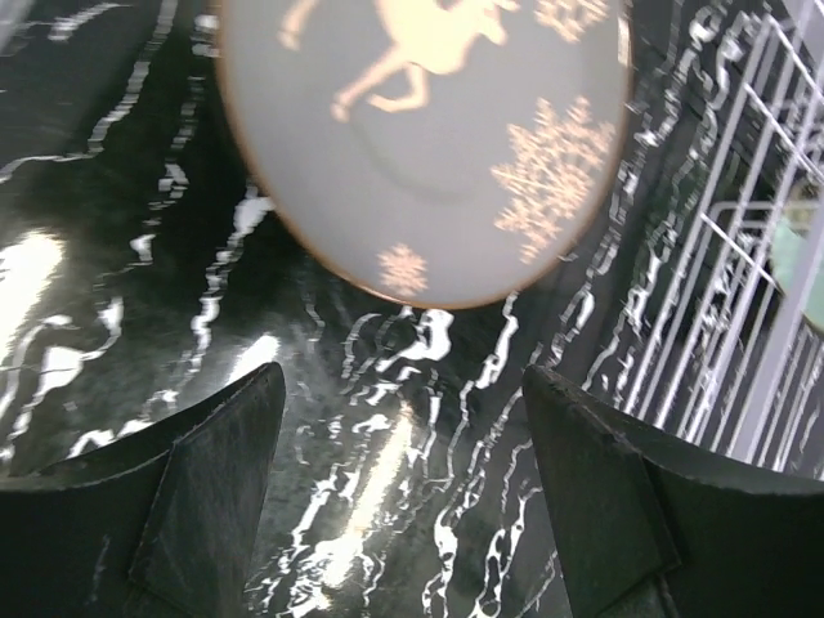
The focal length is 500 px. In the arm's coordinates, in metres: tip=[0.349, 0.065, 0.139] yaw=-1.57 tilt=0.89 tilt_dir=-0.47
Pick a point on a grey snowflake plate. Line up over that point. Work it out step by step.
Grey snowflake plate: at (433, 142)
Going straight down, the gripper lands at: (288, 326)
Gap right in the picture ≈ 0.056 m
Gap up in the picture ≈ 0.090 m
Picture right, in the arm's axes = (cos(yaw), sin(yaw)) = (cos(-1.57), sin(-1.57)) = (0.001, -1.000)
Picture up, in the arm's axes = (-sin(yaw), cos(yaw)) = (1.000, 0.001)
Move = gap right × picture right + gap up × picture up = 0.056 × (0.001, -1.000) + 0.090 × (1.000, 0.001) = (0.090, -0.056) m
Goal = tip + move = (0.349, 0.065) + (0.090, -0.056) = (0.439, 0.009) m
Distance to move = √(0.090² + (-0.056)²) = 0.106 m
Lined up before moving (within 0.02 m)? 0.106 ≥ 0.02, so no
